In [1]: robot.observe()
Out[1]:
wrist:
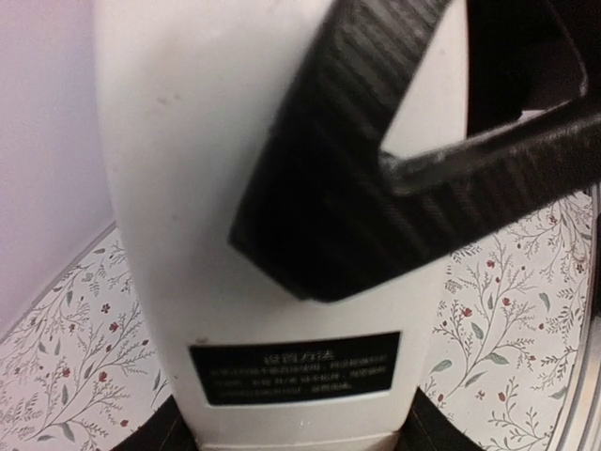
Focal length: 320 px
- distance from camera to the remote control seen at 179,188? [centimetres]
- 4.1 cm
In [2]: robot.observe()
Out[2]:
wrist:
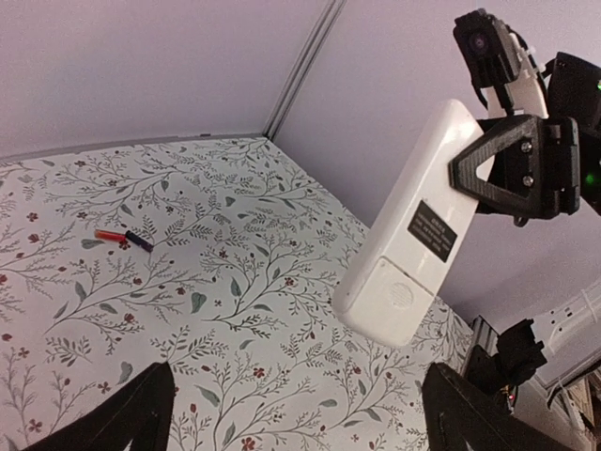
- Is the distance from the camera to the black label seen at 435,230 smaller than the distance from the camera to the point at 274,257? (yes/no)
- yes
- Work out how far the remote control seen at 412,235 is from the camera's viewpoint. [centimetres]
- 14.4 cm
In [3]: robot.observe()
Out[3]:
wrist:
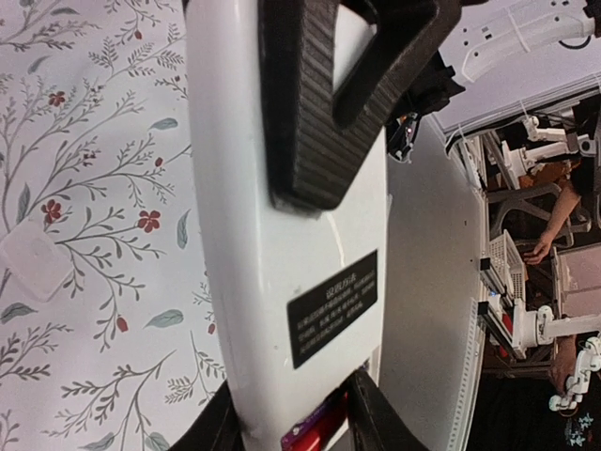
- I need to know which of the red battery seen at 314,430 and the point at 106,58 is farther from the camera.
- the point at 106,58
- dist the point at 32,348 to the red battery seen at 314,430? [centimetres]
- 18.8 cm
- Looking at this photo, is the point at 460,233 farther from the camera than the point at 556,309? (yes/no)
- no
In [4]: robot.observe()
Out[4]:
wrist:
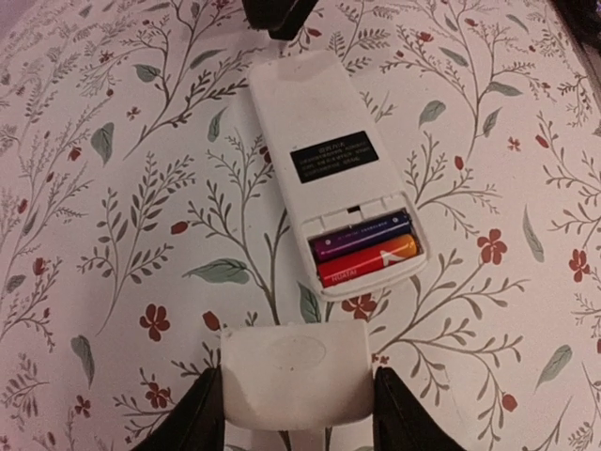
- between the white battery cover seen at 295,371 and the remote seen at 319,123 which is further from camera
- the remote
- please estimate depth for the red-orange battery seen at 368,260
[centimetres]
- 12.7 cm
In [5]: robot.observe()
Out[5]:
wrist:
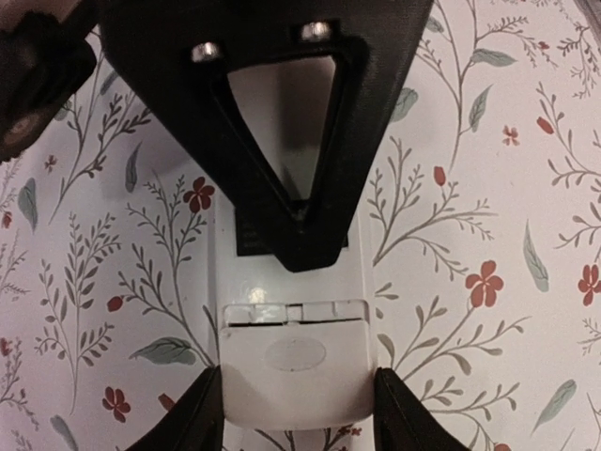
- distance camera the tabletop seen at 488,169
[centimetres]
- 12.0 cm
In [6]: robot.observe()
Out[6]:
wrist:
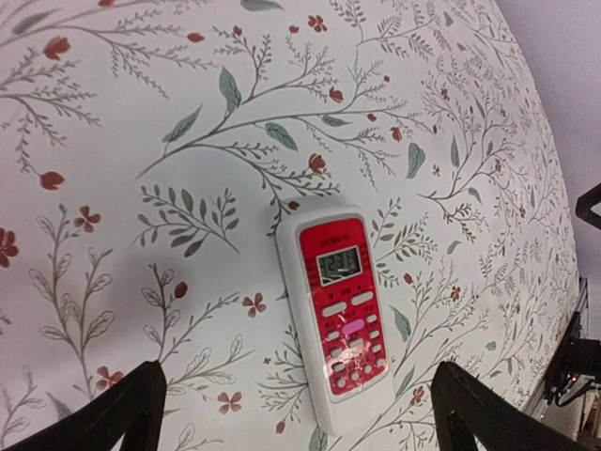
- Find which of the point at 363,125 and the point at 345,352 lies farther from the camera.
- the point at 363,125
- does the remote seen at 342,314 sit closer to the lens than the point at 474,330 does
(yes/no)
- yes
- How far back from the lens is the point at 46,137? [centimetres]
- 11.8 cm
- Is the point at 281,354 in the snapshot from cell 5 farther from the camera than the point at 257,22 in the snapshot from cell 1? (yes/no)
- yes
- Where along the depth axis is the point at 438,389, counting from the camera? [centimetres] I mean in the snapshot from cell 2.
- 8.3 cm
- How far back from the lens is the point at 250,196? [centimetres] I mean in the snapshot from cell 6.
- 16.6 cm
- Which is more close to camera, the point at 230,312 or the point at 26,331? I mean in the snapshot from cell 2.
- the point at 26,331
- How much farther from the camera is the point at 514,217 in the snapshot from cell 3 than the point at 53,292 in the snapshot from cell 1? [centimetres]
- 115.7 cm
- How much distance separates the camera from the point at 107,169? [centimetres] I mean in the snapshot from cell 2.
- 46.6 cm
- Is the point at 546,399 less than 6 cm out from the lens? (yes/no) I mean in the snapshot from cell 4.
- no
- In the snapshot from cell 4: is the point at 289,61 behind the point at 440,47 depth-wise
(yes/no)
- no
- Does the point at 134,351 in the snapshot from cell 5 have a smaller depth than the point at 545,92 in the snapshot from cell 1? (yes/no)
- no
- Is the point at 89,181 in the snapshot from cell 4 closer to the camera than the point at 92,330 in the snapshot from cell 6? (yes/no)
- no
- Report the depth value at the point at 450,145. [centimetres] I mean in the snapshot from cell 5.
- 12.4 cm
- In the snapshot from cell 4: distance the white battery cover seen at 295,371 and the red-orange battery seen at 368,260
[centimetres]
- 5.4 cm
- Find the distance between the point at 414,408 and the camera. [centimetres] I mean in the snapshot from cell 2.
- 38.5 cm
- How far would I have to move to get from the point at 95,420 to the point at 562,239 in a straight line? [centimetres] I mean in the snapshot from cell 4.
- 26.9 cm
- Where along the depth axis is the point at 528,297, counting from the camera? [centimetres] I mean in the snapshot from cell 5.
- 10.8 cm
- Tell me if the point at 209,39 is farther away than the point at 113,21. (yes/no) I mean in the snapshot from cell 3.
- no
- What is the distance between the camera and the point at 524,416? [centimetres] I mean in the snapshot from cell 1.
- 23.4 cm
